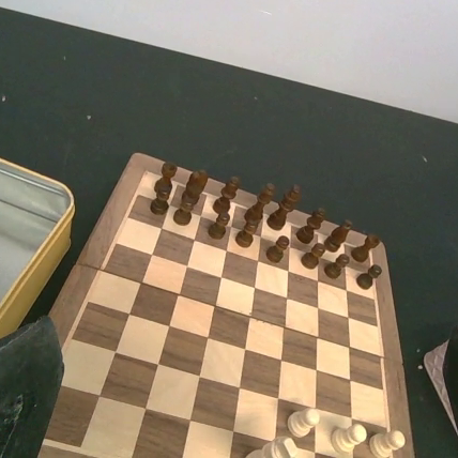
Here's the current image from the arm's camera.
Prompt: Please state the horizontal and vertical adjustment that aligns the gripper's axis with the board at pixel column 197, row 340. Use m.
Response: 0.044 m to the left, then 0.156 m down

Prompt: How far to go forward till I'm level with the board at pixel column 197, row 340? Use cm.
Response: Around 16.7 cm

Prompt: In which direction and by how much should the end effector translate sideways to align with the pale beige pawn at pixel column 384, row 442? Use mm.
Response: 93 mm to the right

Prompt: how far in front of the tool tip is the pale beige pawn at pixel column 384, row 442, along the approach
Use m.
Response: Around 0.125 m

